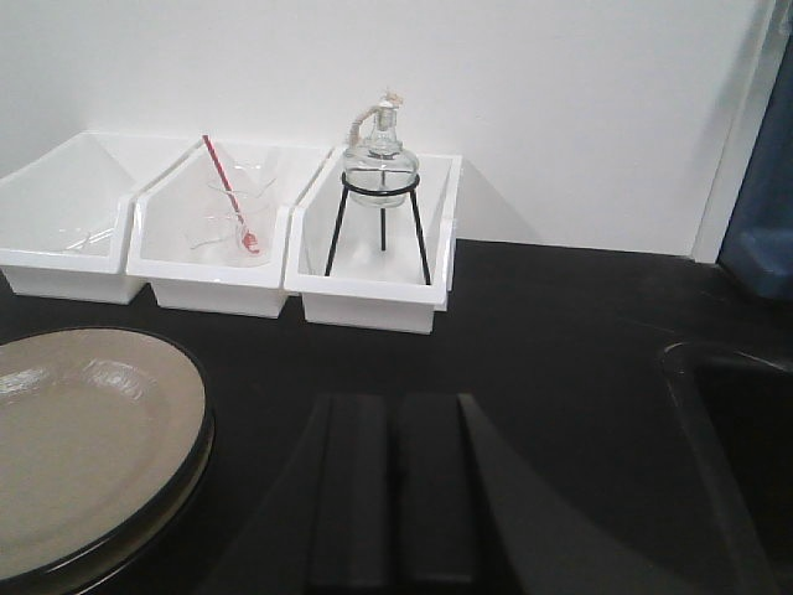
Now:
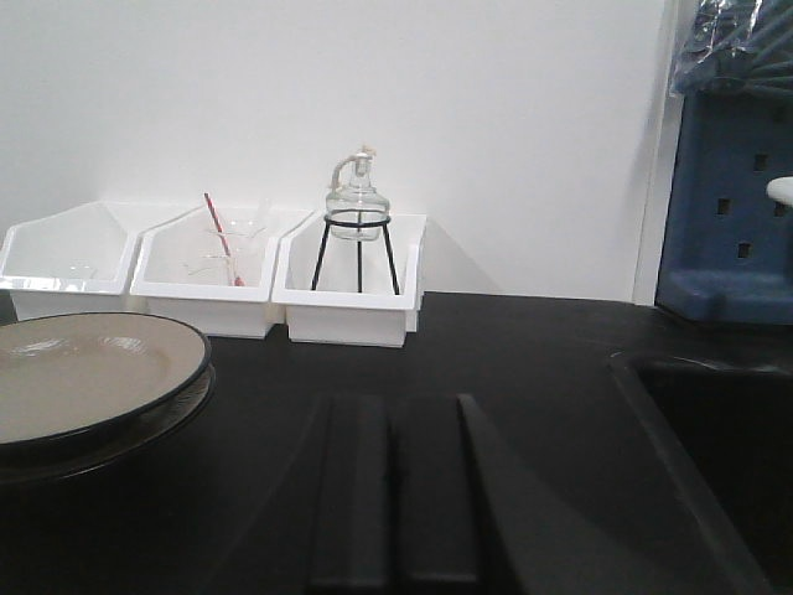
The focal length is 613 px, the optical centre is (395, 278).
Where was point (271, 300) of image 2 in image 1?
[283, 287]
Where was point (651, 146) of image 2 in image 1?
[740, 80]
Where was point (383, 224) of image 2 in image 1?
[410, 190]
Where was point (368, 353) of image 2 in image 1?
[392, 344]
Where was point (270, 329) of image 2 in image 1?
[284, 304]
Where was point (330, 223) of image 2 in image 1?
[348, 188]
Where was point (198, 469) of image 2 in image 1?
[206, 532]
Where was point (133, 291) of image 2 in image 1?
[129, 271]
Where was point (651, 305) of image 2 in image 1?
[712, 263]
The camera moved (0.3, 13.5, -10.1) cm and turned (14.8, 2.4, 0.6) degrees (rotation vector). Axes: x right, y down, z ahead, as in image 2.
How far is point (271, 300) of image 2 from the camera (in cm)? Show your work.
Same point in image 1: (283, 287)
Lens distortion: small
With the camera's turn undone = (283, 287) rotated by (-14.8, -2.4, -0.6) degrees = (252, 452)
Disparity in y = 452 − 300 = 152 px
Pixels from centre = 452 − 278 = 174 px
Depth = (focal length × move down − pixels from centre × move ahead) ÷ disparity = (613 × 13.5 − 174 × (-10.1)) ÷ 152 = (8275.5 − (-1757.4)) ÷ 152 = 10032.9 ÷ 152 = 66.0 cm
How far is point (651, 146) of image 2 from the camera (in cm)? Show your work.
Same point in image 1: (740, 80)
Lens distortion: small
With the camera's turn undone = (740, 80) rotated by (-14.8, -2.4, -0.6) degrees = (691, 244)
Disparity in y = 244 − 146 = 98 px
Pixels from centre = 244 − 278 = -34 px
Depth = (focal length × move down − pixels from centre × move ahead) ÷ disparity = (613 × 13.5 − (-34) × (-10.1)) ÷ 98 = (8275.5 − 343.4) ÷ 98 = 7932.1 ÷ 98 = 80.9 cm
